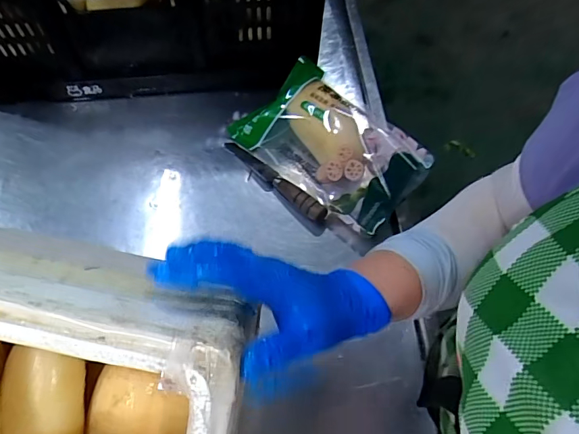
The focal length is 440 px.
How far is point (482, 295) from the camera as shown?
0.301 meters

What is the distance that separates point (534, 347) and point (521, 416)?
0.123 ft

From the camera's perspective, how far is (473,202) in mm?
413

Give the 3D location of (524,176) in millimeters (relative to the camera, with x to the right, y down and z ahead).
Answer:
(182, -31, 355)

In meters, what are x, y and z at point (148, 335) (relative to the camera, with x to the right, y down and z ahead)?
(-0.087, 0.073, 0.264)

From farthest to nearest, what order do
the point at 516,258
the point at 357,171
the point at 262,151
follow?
the point at 262,151 > the point at 357,171 > the point at 516,258

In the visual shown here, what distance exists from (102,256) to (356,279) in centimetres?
23.3

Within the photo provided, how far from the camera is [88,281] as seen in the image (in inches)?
13.02

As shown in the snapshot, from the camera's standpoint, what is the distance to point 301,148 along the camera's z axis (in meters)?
0.735

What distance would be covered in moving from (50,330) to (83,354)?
0.027m

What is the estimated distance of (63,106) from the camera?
2.509 ft

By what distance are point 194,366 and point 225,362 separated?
1.9cm

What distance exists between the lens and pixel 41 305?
0.888 feet

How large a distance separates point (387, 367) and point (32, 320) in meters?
0.436

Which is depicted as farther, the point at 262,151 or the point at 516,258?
the point at 262,151

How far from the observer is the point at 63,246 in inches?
15.71

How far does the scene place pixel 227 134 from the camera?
28.93 inches

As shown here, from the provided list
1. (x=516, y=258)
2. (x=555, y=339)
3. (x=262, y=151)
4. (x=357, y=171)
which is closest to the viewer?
(x=555, y=339)

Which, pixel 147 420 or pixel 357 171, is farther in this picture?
pixel 357 171

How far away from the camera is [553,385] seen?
0.230 m

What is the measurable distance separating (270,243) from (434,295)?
30.2 centimetres

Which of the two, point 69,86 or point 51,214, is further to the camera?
point 69,86

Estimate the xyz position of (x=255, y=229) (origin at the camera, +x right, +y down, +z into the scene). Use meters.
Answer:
(-0.052, 0.020, 0.657)
